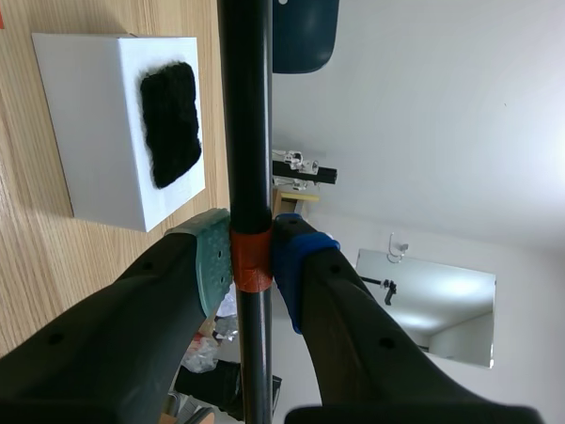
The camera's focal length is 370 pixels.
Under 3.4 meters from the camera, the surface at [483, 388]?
Yep.

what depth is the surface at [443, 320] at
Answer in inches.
Roughly 100.0 inches.

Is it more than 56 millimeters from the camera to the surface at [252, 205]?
Yep.

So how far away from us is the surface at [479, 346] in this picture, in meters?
About 2.373 meters.

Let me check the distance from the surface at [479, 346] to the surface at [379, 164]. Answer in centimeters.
Best guess: 142.7 centimeters.

